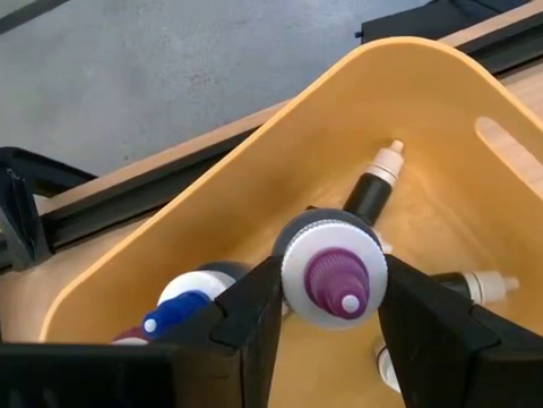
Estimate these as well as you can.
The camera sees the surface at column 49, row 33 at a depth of 132 centimeters.
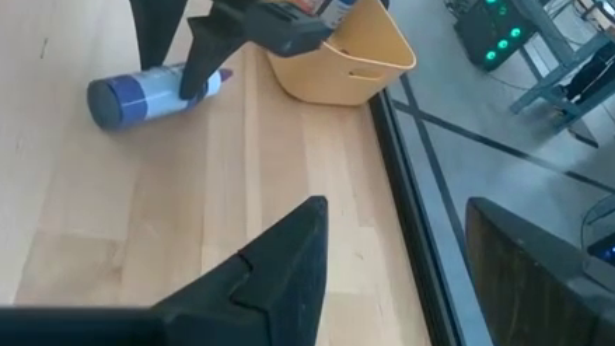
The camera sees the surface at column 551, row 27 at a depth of 279 centimeters.
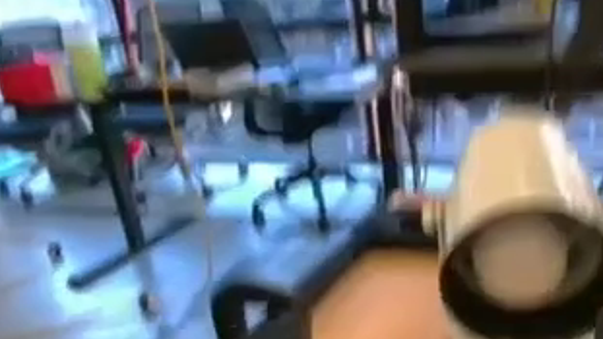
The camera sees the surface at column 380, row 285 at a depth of 58 centimeters.
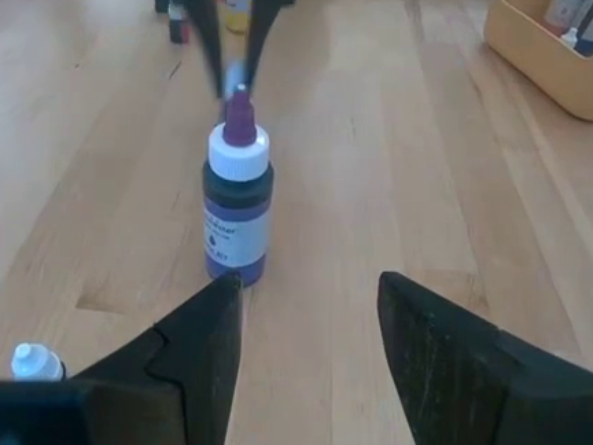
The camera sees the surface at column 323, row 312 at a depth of 25 centimeters.
